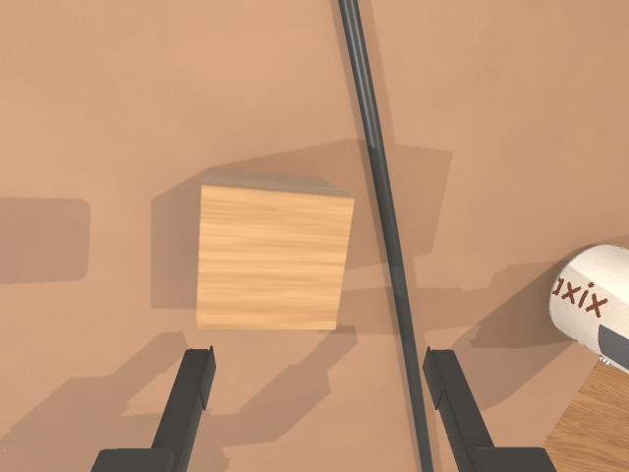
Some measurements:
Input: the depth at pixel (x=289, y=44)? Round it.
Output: 0.14 meters.
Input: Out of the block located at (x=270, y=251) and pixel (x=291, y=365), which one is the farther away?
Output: Pixel (x=291, y=365).
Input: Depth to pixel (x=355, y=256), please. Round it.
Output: 0.17 meters.
